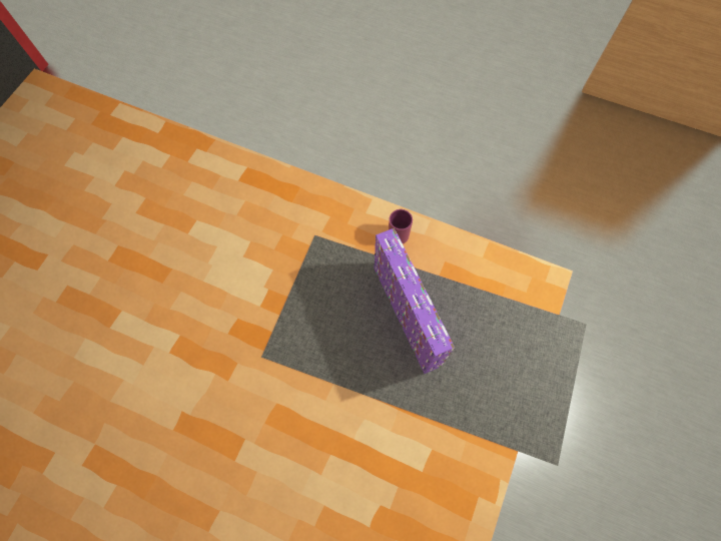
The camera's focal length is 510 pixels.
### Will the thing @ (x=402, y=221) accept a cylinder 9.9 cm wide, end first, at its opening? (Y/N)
N

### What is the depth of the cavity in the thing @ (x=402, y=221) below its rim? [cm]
approximately 7.0 cm

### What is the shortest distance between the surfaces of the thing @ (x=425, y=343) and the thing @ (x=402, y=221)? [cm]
approximately 4.5 cm

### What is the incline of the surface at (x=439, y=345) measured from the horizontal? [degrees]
approximately 0 deg

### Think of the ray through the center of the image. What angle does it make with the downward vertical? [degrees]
approximately 22 deg

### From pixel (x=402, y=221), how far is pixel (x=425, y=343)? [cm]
approximately 33.2 cm

